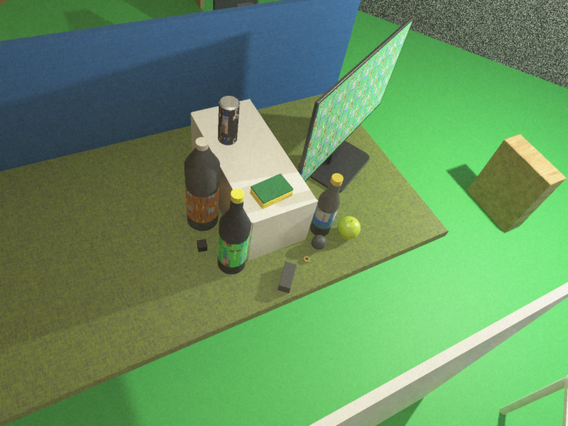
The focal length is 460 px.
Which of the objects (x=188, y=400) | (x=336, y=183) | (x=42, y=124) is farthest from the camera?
(x=188, y=400)

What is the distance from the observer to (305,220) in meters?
1.228

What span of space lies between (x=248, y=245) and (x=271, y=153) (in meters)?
0.264

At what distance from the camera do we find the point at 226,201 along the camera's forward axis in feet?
4.110

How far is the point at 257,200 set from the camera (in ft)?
3.731

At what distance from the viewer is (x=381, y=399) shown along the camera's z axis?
2.663ft

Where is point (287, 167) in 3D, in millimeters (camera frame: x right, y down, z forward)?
(11, -122, 1230)

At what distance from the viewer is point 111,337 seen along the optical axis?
108.0 cm

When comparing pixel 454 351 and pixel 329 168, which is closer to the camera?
pixel 454 351

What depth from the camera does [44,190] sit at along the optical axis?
129.7 cm

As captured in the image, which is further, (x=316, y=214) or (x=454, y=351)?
(x=316, y=214)

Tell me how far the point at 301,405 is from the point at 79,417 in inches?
32.11

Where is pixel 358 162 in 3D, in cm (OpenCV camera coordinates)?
(24.7, -16.7, 152.1)

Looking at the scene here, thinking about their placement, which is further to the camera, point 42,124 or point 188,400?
point 188,400

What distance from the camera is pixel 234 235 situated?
42.19 inches

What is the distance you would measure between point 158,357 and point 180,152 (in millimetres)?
652

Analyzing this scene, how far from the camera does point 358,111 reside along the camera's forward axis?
1.395 meters

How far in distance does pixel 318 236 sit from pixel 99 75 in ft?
2.439

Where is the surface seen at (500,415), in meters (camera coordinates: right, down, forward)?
(0.880, 0.825, 1.855)

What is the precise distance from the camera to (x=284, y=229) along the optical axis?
1.211m

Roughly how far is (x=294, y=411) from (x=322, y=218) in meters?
0.898

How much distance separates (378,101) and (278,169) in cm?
53.1

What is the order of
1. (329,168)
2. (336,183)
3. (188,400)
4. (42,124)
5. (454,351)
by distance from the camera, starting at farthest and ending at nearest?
(188,400), (329,168), (42,124), (336,183), (454,351)
